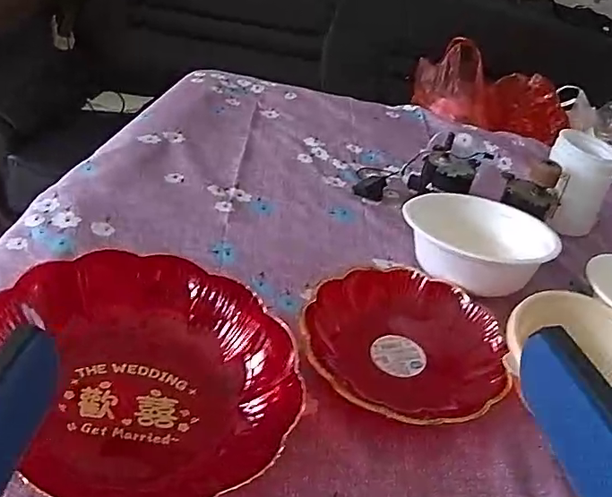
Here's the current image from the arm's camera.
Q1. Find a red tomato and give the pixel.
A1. not in frame

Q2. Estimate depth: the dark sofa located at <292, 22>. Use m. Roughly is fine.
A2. roughly 1.53 m

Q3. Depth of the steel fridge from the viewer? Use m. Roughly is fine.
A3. steel fridge not found

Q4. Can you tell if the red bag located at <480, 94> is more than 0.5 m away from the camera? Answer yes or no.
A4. yes

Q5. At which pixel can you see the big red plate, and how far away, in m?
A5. <131, 381>, 0.35 m

